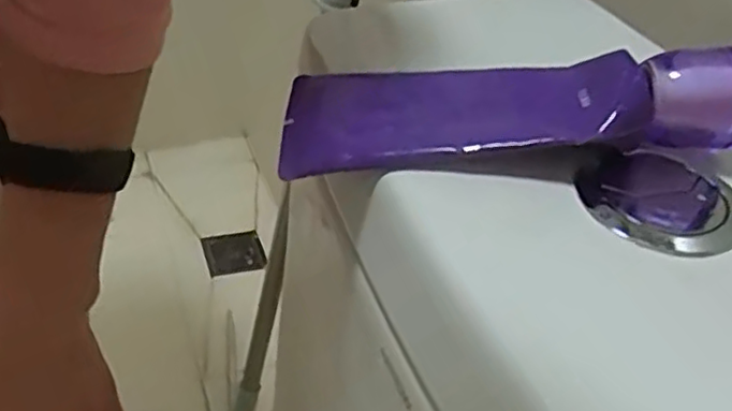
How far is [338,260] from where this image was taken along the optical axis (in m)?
0.53

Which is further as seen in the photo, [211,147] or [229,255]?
[211,147]

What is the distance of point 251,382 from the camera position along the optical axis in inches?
35.75

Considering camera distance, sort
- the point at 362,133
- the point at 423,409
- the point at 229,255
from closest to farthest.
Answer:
the point at 423,409
the point at 362,133
the point at 229,255

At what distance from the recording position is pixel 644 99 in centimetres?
25.8

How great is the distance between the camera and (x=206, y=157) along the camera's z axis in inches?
59.31

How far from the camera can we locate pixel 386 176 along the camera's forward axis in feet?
0.86

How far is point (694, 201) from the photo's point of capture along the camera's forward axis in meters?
0.26

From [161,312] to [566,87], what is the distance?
1.01m

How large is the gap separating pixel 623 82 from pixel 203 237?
1160 millimetres

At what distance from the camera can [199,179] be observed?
1.48 meters

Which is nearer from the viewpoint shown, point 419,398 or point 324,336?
point 419,398

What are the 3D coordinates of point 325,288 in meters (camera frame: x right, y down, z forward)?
(-0.029, 0.059, 0.532)

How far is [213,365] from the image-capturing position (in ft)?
3.62

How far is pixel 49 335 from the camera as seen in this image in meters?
0.40

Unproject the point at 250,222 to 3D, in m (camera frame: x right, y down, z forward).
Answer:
(-0.226, 0.034, 1.441)

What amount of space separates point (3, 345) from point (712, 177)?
35.5 centimetres

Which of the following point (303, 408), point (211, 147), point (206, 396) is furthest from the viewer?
point (211, 147)

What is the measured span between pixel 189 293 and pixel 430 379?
104.6 cm

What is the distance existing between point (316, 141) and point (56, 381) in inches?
9.28

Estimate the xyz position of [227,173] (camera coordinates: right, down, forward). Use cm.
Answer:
(-28.3, -6.5, 149.6)

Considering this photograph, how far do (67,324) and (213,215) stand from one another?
1.04 metres

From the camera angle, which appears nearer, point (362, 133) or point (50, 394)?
point (362, 133)
